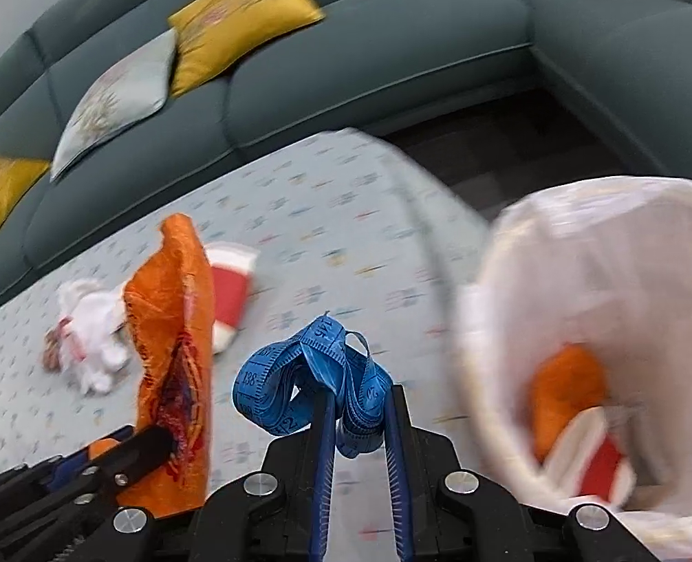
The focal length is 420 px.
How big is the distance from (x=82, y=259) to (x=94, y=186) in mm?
461

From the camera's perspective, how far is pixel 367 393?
0.391 ft

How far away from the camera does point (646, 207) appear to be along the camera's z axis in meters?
0.252

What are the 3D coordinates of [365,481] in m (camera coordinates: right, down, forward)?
(0.011, 0.118, 0.231)

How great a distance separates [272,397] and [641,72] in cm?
67.0

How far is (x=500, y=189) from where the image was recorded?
0.951 metres

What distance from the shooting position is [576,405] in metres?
0.361

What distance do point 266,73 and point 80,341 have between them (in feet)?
2.335

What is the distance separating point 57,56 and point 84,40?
140 mm

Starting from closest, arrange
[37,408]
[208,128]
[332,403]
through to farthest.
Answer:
[332,403] → [37,408] → [208,128]

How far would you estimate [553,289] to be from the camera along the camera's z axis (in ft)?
1.024

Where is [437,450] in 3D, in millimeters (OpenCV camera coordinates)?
(20, 37, 88)

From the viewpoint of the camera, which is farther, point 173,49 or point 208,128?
point 173,49

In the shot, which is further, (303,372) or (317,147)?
(317,147)

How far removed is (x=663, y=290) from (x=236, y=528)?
377mm

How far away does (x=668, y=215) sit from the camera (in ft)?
0.821

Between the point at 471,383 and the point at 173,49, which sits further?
the point at 173,49

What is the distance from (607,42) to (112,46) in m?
1.447

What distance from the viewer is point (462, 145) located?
108.6cm

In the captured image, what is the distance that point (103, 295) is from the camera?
0.399 metres

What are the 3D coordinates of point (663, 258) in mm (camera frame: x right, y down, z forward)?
(257, -21, 277)

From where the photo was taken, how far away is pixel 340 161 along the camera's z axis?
17.40 inches

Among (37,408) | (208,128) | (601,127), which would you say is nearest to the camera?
(37,408)
